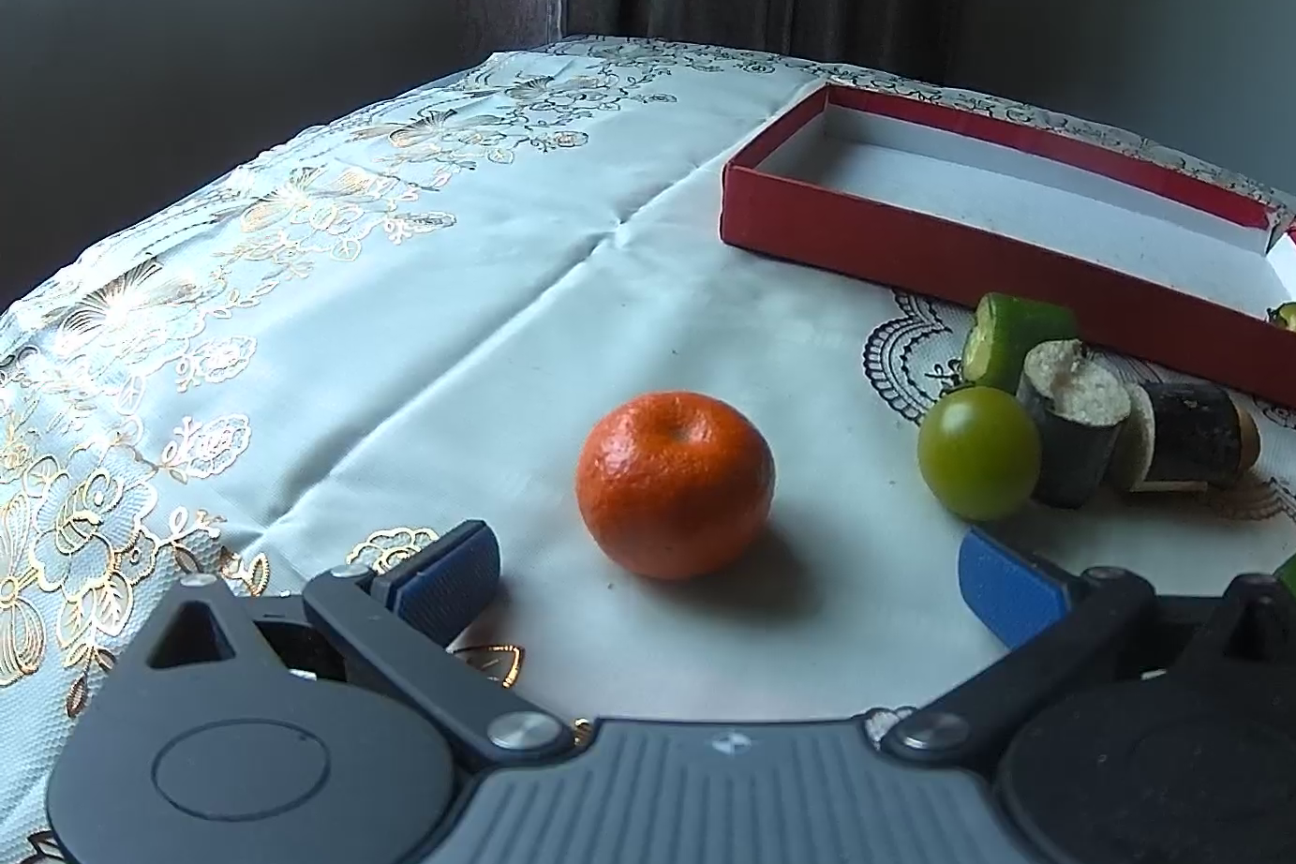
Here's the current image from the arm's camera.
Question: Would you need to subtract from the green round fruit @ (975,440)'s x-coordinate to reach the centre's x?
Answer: Yes

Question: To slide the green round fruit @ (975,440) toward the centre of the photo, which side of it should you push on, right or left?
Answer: Right

